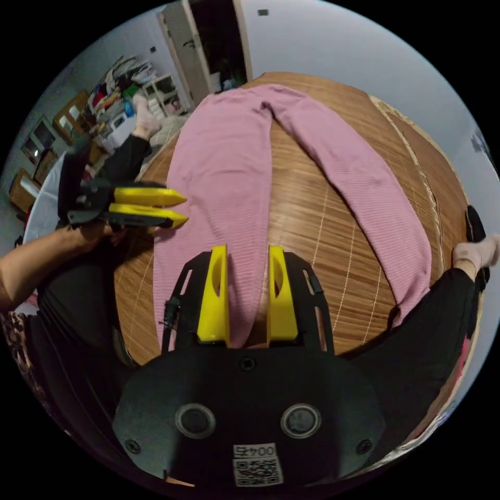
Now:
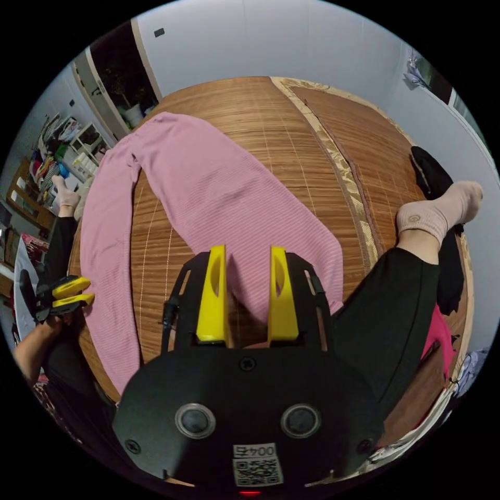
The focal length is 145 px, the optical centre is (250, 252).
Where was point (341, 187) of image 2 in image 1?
[432, 214]
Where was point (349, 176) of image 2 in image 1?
[435, 209]
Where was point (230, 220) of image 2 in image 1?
[377, 202]
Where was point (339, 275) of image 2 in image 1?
[430, 272]
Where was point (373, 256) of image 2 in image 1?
[442, 270]
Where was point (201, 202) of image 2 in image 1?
[352, 176]
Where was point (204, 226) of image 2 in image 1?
[358, 196]
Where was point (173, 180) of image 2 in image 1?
[320, 146]
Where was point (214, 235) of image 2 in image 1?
[367, 207]
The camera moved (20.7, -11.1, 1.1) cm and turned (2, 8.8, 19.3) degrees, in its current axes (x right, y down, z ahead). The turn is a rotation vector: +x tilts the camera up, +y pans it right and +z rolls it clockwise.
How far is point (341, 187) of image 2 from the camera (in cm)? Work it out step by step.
Match in image 1: (432, 214)
Lens distortion: too large to triangulate
Estimated depth ~ 24.9 cm
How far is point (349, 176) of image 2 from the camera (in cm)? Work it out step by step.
Match in image 1: (435, 209)
Lens distortion: too large to triangulate
Estimated depth ~ 25.7 cm
